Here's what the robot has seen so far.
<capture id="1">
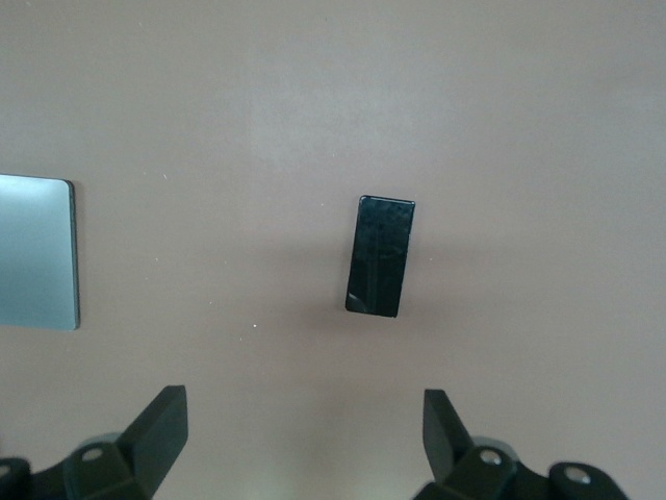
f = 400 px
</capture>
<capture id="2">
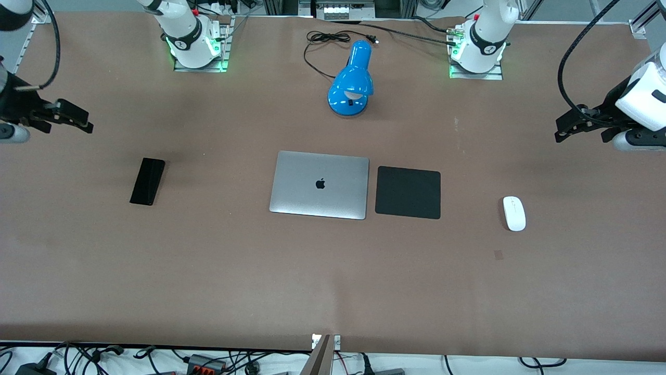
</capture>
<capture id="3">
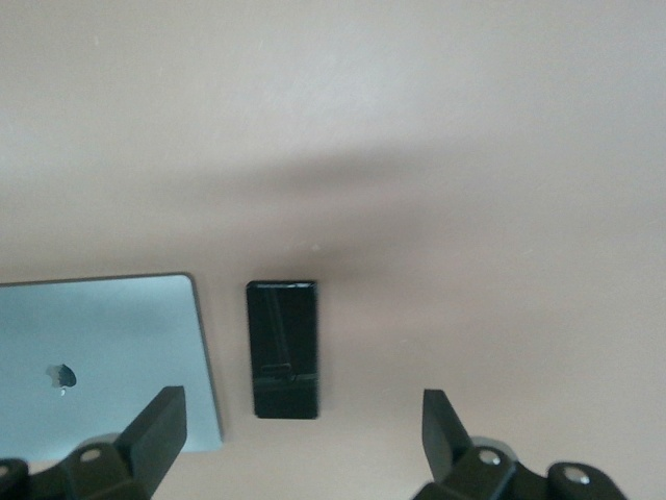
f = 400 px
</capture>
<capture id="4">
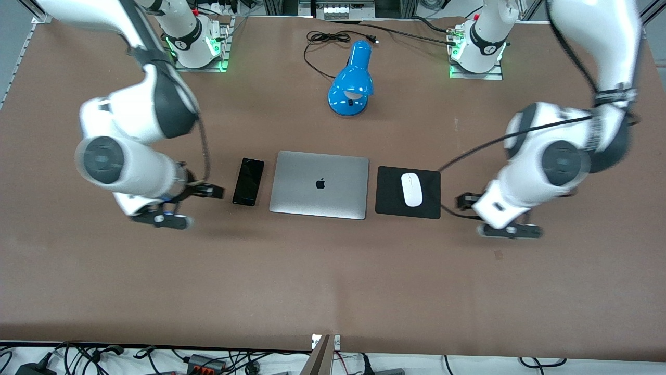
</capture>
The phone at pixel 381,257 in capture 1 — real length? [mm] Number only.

156

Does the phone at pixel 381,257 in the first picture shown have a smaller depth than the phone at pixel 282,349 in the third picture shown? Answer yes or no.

No

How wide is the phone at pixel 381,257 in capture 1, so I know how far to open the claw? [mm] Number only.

73

